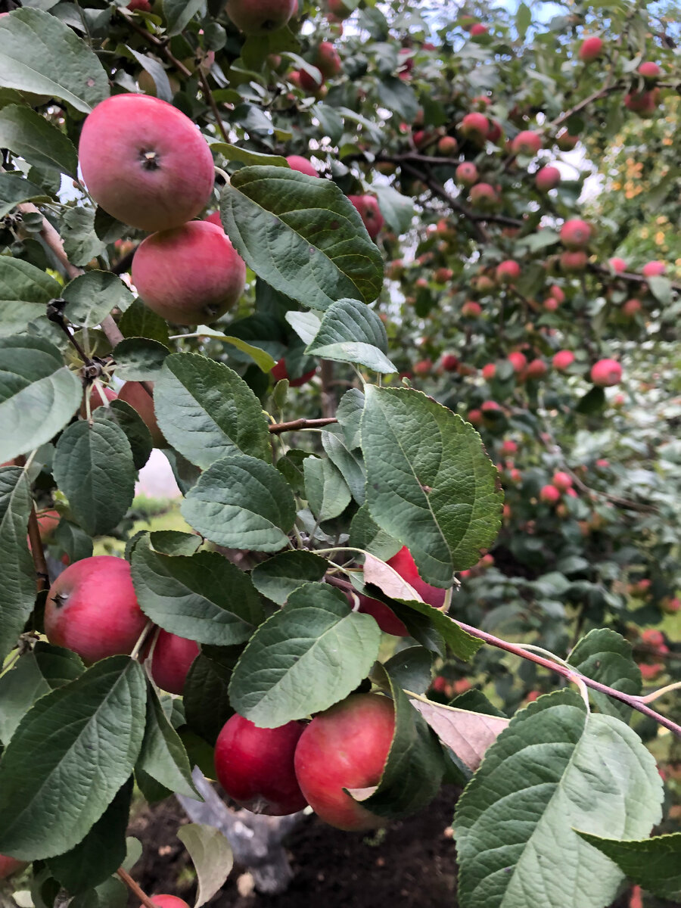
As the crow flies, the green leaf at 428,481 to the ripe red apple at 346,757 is 114 mm.
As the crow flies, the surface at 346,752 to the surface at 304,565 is 76 mm.
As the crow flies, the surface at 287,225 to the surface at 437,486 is 155 mm.
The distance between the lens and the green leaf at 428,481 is 336 mm.
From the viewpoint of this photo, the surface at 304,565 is 343 mm away.
